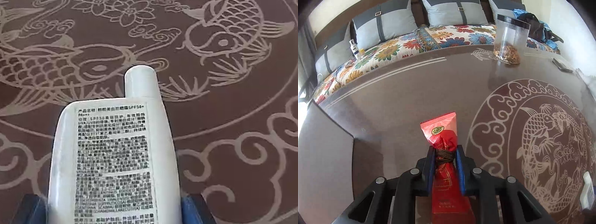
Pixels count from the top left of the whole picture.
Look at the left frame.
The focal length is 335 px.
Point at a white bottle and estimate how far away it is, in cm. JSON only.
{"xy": [116, 201], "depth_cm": 11.4}
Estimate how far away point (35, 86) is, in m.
0.18
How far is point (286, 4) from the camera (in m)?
0.22
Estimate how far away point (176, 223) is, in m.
0.11
